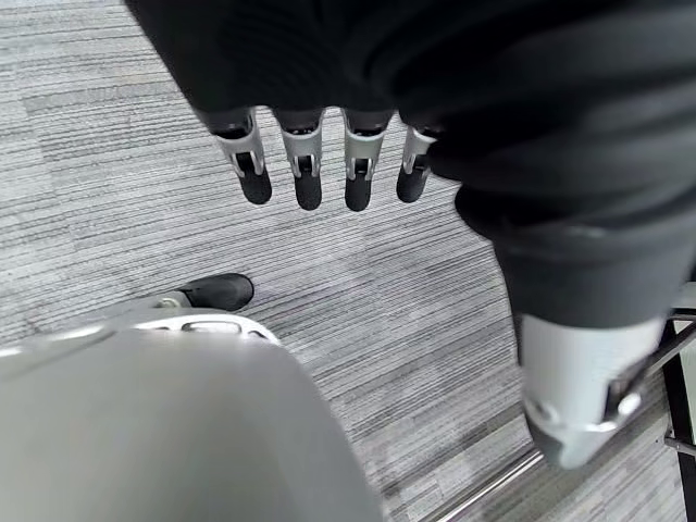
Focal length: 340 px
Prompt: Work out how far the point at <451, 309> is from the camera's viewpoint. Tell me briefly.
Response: 76.7 cm or so.

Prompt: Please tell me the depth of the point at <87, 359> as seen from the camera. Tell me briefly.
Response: Maybe 14.7 cm.

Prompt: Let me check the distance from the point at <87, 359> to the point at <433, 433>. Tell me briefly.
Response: 72.1 cm or so.

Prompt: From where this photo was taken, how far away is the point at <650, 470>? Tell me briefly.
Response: 102.4 cm, roughly.

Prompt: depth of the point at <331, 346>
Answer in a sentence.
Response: It's roughly 65.8 cm from the lens.

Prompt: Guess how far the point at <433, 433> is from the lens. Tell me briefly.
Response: Looks like 73.9 cm.

